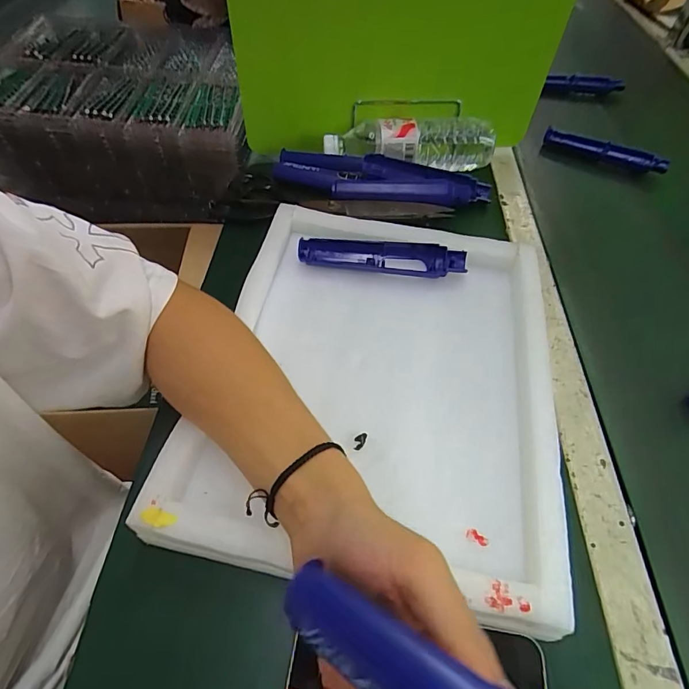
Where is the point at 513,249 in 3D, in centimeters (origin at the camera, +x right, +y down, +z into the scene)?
(17.7, -10.0, 45.8)

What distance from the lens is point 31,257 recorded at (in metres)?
0.26

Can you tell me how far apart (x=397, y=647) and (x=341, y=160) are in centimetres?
54.4

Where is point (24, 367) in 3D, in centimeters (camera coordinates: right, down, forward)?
(-22.4, 1.6, 30.5)

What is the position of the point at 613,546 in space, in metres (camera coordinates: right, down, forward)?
(0.204, 0.153, 0.330)

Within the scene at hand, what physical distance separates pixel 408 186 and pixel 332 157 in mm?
111

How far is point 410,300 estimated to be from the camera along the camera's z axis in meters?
0.44

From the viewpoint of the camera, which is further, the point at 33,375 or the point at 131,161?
the point at 131,161

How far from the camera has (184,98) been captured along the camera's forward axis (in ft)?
3.02

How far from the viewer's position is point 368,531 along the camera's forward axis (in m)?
0.20

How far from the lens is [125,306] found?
12.00 inches

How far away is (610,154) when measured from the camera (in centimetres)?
65.3

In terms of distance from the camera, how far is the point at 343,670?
16.6cm

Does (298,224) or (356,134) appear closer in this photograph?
(298,224)

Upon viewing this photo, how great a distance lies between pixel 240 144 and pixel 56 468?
2.165 ft

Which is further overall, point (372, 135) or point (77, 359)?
point (372, 135)

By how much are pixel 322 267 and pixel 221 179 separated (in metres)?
0.51

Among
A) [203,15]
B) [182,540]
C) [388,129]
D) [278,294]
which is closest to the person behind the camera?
[182,540]

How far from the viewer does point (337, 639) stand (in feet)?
0.56

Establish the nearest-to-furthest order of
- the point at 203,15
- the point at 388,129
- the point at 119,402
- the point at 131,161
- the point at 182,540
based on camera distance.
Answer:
the point at 182,540, the point at 119,402, the point at 388,129, the point at 131,161, the point at 203,15

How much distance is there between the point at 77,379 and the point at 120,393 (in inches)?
1.41

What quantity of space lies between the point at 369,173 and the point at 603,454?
406mm

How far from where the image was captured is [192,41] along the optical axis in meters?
1.09
